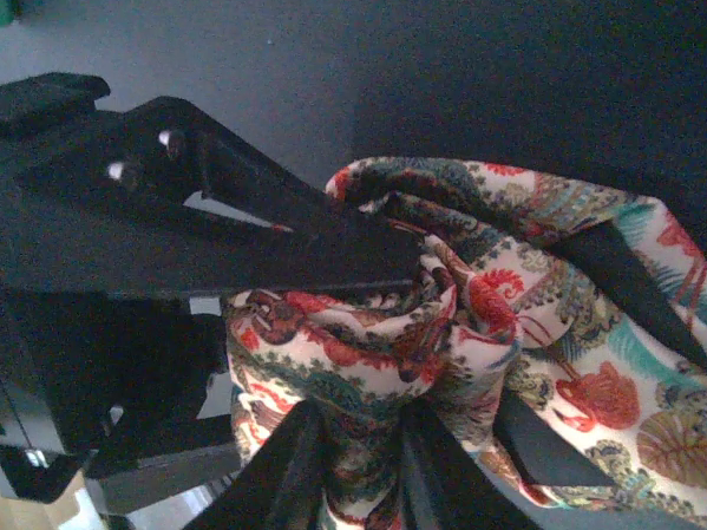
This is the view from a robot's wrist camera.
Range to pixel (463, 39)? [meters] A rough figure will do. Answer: ~0.10 m
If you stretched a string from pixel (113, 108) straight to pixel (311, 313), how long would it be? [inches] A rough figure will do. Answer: ~9 in
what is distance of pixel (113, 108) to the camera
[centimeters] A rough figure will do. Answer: ~25 cm
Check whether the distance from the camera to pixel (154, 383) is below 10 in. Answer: yep
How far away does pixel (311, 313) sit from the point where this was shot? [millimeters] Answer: ~85 mm
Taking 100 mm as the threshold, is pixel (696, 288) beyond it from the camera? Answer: nope
